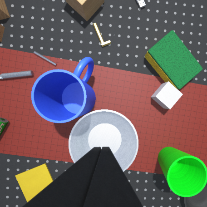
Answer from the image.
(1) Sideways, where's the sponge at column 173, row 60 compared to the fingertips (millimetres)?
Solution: From here, 109mm right.
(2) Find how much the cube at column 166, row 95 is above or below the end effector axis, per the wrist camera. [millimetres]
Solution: 33mm up in the tool frame.
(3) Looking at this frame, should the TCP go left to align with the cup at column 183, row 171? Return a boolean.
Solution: False
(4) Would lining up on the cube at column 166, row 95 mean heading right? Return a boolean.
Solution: True
